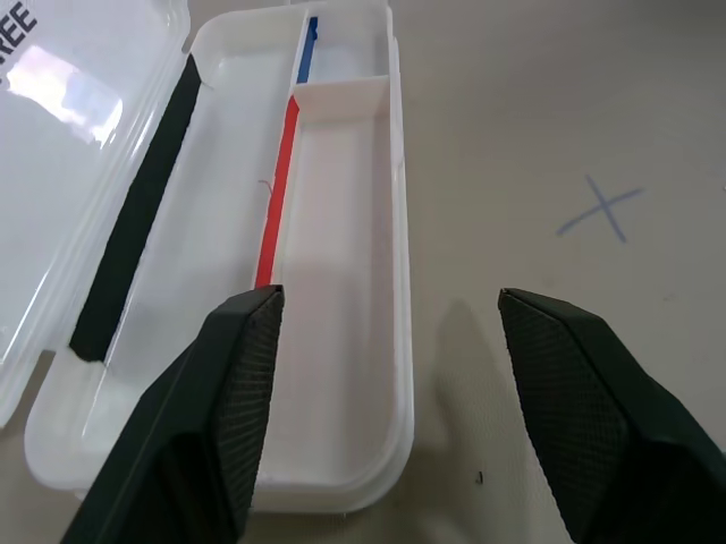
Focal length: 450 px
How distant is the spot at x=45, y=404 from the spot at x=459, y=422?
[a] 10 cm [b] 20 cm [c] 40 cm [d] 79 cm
[a] 10 cm
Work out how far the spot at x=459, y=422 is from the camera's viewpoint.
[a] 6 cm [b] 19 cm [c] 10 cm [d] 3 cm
[c] 10 cm
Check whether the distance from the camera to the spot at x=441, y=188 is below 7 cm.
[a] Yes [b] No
[b] No
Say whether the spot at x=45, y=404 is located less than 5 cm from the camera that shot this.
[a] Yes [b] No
[b] No
